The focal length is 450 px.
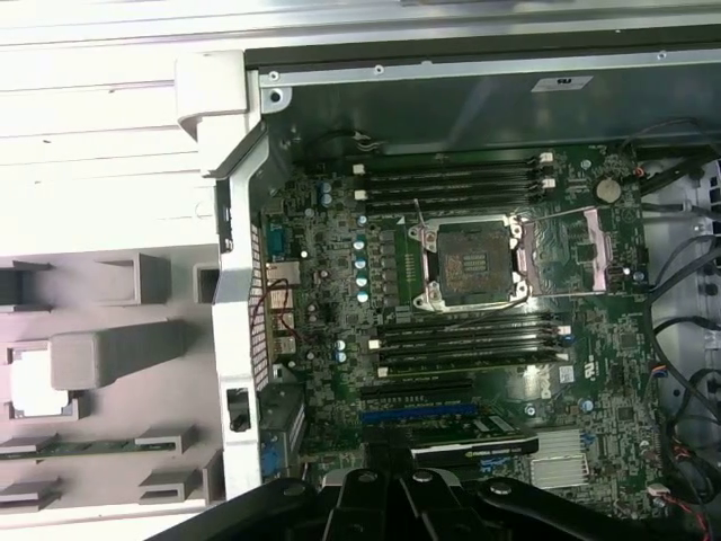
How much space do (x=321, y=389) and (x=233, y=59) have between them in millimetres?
243

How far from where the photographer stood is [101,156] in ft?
1.232

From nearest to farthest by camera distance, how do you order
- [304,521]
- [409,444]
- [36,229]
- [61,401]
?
1. [304,521]
2. [409,444]
3. [61,401]
4. [36,229]

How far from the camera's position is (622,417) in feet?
1.173

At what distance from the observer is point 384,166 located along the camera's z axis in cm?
35.9

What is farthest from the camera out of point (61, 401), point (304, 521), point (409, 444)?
point (61, 401)

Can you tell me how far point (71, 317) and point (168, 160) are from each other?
0.152 metres

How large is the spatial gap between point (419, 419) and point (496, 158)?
8.55 inches

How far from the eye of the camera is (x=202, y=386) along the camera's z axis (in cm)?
36.3

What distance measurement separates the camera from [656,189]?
37.7 centimetres

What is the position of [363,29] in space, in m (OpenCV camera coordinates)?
(0.003, -0.214, 0.385)

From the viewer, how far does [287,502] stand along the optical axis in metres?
0.101

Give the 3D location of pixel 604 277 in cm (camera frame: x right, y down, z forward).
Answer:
(19.6, 0.1, 35.6)

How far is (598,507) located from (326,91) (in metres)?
0.375

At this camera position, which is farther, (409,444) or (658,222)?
(658,222)

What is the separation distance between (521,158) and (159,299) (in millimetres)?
314

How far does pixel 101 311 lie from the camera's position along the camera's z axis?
1.193 ft

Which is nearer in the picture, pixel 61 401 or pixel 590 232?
pixel 590 232

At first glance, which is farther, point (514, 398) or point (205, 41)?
point (205, 41)

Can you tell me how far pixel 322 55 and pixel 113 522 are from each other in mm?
391

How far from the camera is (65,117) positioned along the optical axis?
1.233 ft

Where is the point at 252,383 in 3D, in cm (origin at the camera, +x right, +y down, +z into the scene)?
(-4.9, 4.9, 20.4)

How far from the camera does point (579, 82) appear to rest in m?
0.254
